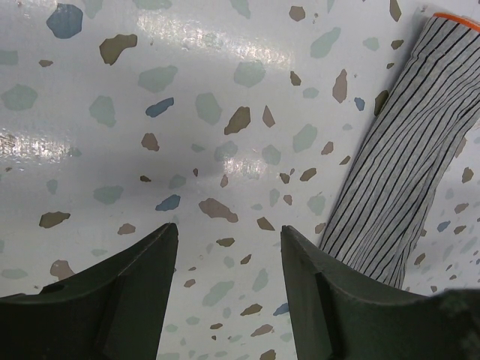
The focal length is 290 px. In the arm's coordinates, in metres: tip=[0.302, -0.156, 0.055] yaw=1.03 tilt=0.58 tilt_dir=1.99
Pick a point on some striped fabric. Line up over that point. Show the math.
Striped fabric: pixel (409, 146)
Going straight down, the gripper lands at: (206, 196)
Offset right in the image ≈ 0.166 m
Offset up in the image ≈ 0.018 m
Image right, in the arm's axes = (cos(yaw), sin(yaw)) = (cos(1.03), sin(1.03)) = (0.515, 0.857)
Image up, in the arm's axes = (-sin(yaw), cos(yaw)) = (-0.857, 0.515)
Move = offset right · image right + offset up · image up = 0.166 · (0.515, 0.857) + 0.018 · (-0.857, 0.515) = (0.070, 0.152) m
New position = tip + move = (0.302, -0.156) + (0.070, 0.152) = (0.372, -0.004) m
Length of the move = √(0.070² + 0.152²) = 0.167 m
Lined up to begin with (within 0.02 m)? 0.167 ≥ 0.02, so no
